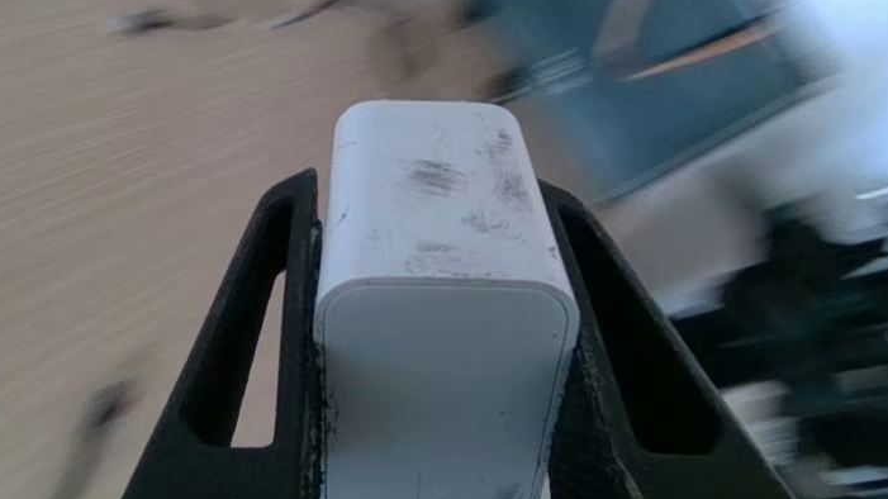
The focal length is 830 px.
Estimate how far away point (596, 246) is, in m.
0.111
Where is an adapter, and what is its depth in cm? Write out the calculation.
Position in the image: (442, 332)
Edge pixels: (319, 343), (573, 351)
Apparent size = √((573 - 319)² + (351 - 343)²) = 254 px
Actual size ≈ 2.9 cm
Distance from the camera = focal length × actual size / apparent size = 830 × 2.9 / 254 = 9.5 cm
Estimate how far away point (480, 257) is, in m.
0.093
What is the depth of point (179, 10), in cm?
67.4
